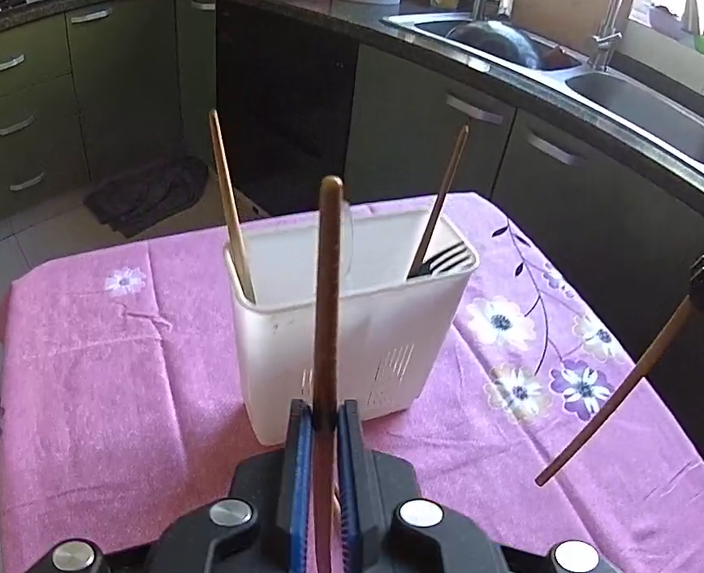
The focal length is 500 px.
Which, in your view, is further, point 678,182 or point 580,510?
point 678,182

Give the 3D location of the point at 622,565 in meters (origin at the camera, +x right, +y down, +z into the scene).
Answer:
(0.217, 0.216, 0.306)

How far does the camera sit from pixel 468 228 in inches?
23.28

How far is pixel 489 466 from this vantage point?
1.202ft

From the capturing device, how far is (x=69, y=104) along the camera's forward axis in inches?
55.36

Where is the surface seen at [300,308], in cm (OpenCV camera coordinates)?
(-2.6, 1.1, 25.3)

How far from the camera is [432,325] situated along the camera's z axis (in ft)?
1.029

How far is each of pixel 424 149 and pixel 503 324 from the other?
63.4cm

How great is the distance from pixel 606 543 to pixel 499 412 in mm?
148

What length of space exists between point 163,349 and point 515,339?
327 millimetres

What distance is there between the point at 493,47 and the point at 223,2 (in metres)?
0.800

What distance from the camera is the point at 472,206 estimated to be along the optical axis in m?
0.629

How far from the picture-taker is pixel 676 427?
1.340ft

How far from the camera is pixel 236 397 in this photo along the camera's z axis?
38.5cm

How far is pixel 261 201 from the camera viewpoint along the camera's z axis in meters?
1.631

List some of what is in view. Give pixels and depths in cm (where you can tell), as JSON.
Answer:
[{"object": "steel sink", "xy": [643, 128]}, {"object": "thin tan chopstick", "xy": [671, 323]}, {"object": "utensil holder", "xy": [367, 332], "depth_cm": 29.1}]

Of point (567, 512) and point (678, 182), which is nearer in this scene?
point (567, 512)

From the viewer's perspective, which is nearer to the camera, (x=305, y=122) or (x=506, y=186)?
(x=506, y=186)
